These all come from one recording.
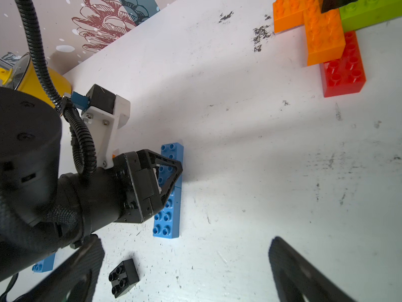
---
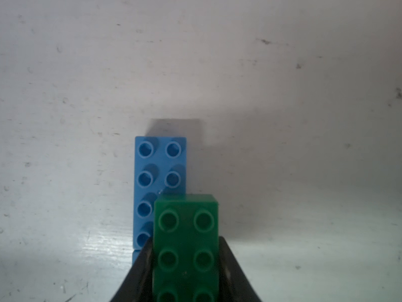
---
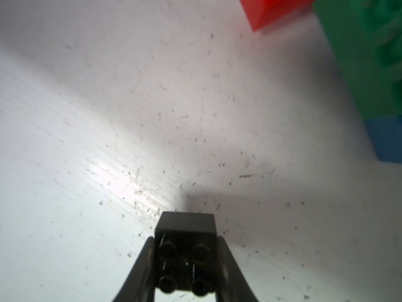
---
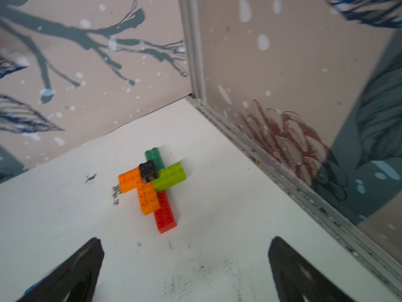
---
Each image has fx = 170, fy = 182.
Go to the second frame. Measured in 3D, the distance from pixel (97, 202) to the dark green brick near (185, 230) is 0.08 m.
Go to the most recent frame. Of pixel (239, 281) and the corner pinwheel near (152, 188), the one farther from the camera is the corner pinwheel near (152, 188).
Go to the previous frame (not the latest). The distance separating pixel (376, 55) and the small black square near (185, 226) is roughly 0.11 m.
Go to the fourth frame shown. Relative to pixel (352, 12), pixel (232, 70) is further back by 0.22 m.
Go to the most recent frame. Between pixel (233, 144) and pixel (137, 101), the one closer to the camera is pixel (233, 144).
